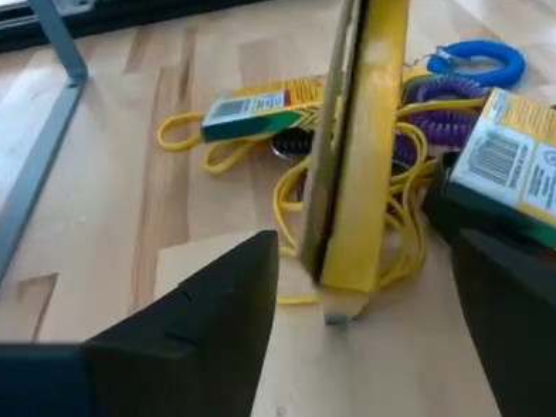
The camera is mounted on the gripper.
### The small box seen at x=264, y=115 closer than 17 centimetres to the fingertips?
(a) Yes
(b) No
a

